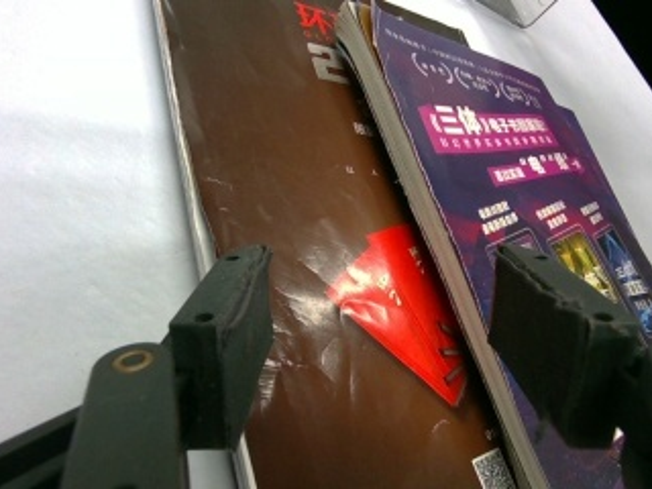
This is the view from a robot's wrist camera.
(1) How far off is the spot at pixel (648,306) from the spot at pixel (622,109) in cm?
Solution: 29.4
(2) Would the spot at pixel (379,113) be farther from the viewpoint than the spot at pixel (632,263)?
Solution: No
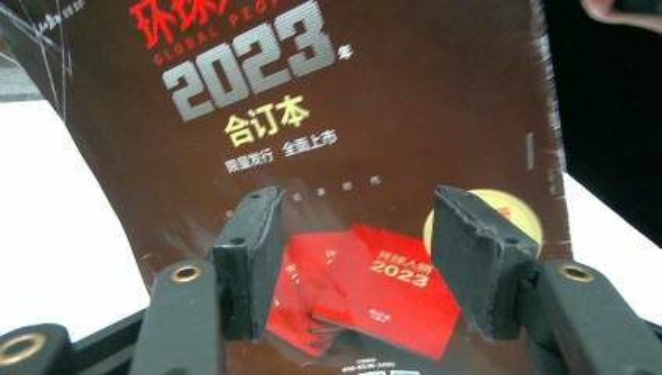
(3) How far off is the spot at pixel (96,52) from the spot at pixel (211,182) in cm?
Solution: 8.6
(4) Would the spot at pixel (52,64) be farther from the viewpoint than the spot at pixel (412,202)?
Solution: Yes
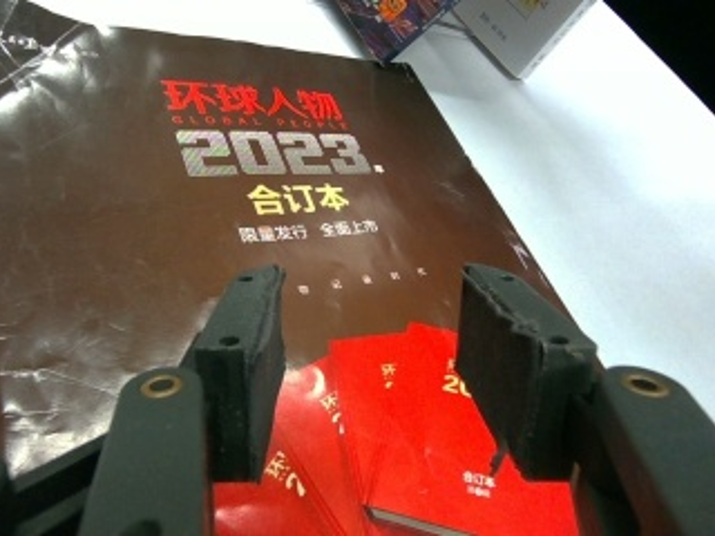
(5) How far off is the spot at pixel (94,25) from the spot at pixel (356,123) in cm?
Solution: 11.5
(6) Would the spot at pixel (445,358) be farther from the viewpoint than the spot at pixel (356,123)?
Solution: No
